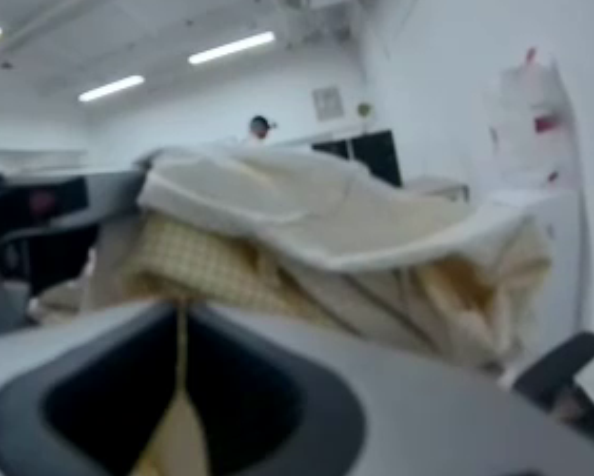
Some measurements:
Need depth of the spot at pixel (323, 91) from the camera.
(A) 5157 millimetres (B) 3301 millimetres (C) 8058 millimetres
A
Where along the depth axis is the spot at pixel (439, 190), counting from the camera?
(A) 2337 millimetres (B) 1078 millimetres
A
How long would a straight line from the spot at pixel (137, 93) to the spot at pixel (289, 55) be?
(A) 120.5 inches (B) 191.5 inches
A
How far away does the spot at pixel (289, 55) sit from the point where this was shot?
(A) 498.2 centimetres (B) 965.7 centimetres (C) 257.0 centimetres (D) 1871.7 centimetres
A
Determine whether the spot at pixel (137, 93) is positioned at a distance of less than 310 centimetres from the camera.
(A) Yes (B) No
B
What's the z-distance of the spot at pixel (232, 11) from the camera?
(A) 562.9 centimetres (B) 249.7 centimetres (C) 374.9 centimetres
C
